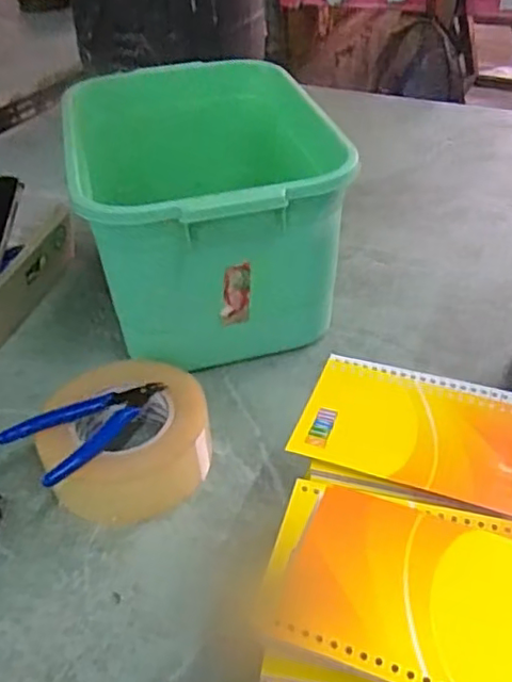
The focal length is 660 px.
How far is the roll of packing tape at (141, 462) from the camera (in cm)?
52.5
